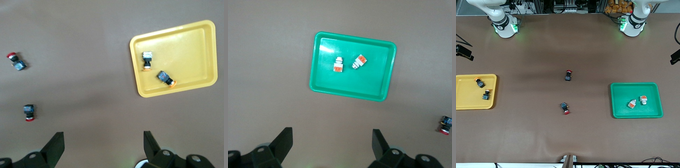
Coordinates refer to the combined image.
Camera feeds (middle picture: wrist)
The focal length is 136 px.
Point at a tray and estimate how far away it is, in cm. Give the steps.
Location: (378, 70)
Endpoints: (312, 60), (391, 72)
Size in pixels = √((391 - 312)² + (72 - 60)²) = 80 px
Physical size ≈ 33.8 cm
Depth = focal length × physical size / size in pixels = 136 × 33.8 / 80 = 57.5 cm
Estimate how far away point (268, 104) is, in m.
0.634
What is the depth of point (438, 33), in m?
0.556
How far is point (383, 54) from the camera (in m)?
0.577
